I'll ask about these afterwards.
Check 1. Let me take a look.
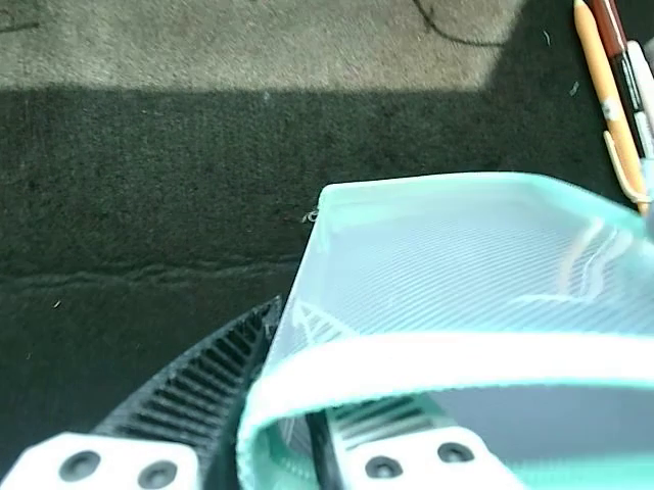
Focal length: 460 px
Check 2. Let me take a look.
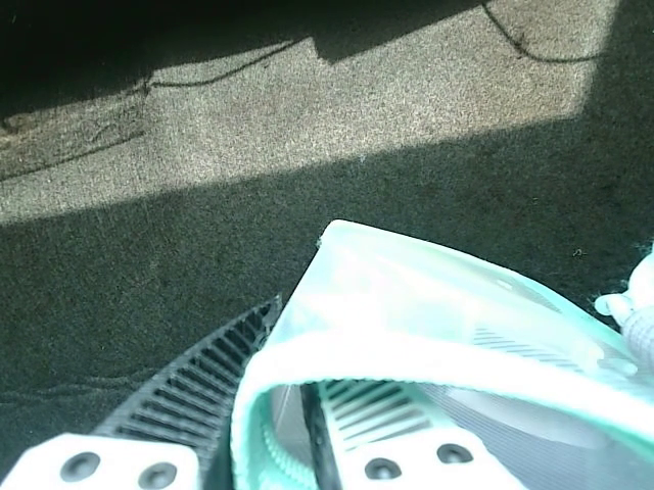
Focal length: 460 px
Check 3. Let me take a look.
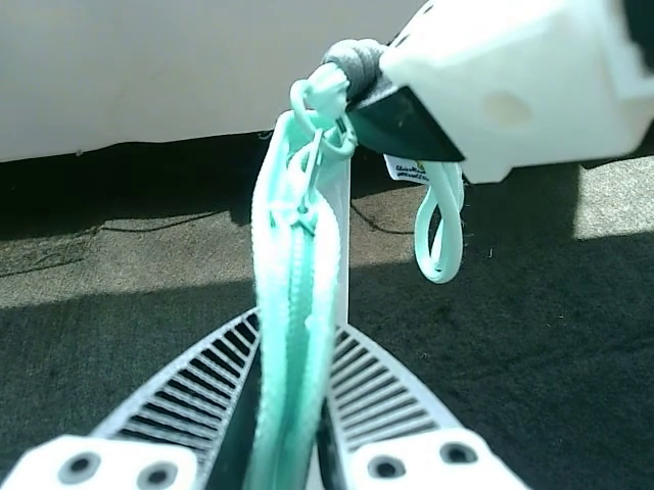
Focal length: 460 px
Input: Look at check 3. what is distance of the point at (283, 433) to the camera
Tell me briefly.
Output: Maybe 9.2 cm.
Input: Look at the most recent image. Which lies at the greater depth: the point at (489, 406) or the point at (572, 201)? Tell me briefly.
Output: Farther: the point at (572, 201)
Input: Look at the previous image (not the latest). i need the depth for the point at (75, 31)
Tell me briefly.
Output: The point at (75, 31) sits about 26.3 cm away.
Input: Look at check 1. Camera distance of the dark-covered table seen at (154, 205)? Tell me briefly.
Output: I'd say 28.8 cm.
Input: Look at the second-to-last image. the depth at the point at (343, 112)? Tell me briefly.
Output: I'd say 24.6 cm.
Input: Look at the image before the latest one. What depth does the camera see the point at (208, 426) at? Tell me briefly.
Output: I'd say 8.8 cm.
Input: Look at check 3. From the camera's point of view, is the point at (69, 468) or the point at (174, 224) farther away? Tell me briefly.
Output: The point at (174, 224) lies farther out.
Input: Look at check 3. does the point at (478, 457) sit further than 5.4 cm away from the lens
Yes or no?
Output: yes
